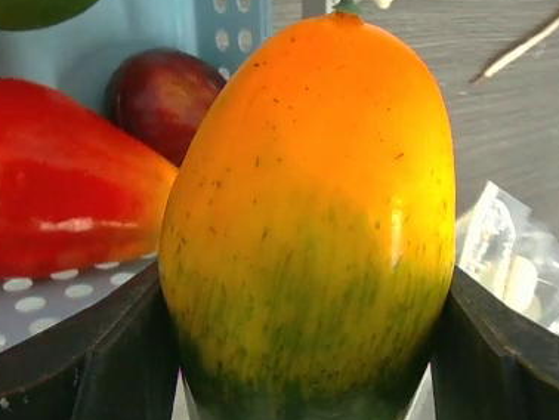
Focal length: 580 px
The distance from the camera to the surface at [530, 163] is 43.0 cm.
The surface at [83, 173] has a depth from the camera of 17.9 cm.
The estimated depth of the surface at [229, 263] from the camera is 9.7 cm.
From the look of it, the surface at [295, 357] is 9.9 cm from the camera.
The actual distance between the surface at [229, 263] and the surface at [295, 357] is close to 1.9 cm.
